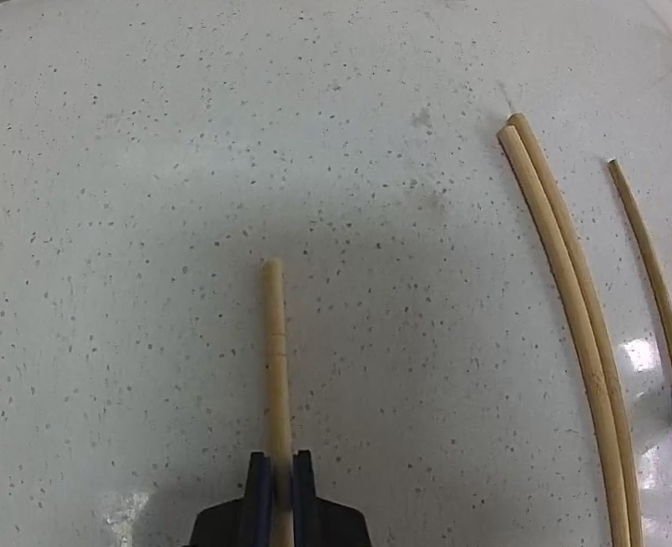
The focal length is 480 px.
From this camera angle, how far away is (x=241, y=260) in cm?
13.9

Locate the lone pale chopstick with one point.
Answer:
(274, 332)

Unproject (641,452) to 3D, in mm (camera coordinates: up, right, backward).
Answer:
(-61, 118, -145)

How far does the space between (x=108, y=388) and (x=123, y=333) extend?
16mm

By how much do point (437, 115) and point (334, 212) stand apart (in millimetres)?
58

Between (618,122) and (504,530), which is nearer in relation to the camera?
(504,530)

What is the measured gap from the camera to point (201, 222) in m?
0.140

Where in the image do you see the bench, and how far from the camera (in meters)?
[20,222], 0.130 meters

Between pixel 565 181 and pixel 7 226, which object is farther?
pixel 565 181

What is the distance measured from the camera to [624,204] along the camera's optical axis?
0.575ft

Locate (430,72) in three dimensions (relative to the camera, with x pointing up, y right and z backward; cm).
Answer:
(7.9, 3.8, -17.4)

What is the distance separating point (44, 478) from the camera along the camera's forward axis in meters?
0.110

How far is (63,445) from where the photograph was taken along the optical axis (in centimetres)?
11.4

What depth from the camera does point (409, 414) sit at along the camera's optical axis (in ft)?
0.440

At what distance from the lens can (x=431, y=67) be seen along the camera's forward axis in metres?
0.175

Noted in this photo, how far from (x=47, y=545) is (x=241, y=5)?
204mm

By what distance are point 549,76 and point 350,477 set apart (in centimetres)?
18.5

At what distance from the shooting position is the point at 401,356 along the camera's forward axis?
139 mm

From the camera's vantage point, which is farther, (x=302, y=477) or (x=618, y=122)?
(x=618, y=122)
